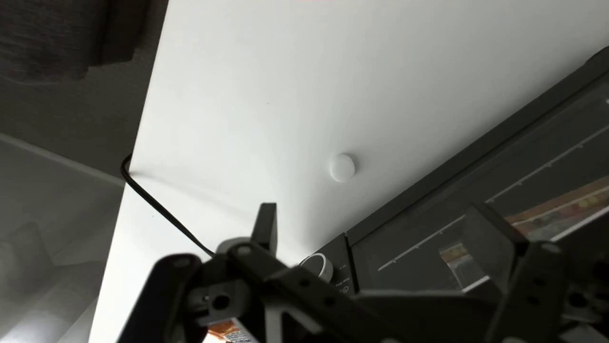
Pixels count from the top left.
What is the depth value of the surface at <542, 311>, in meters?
0.081 m

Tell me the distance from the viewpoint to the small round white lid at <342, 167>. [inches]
14.4 in

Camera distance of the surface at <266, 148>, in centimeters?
37.1 cm

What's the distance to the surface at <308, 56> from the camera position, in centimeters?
33.2 cm

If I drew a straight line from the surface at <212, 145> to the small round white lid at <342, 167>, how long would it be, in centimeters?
14.2 cm

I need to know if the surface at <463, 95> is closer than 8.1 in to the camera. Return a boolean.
false

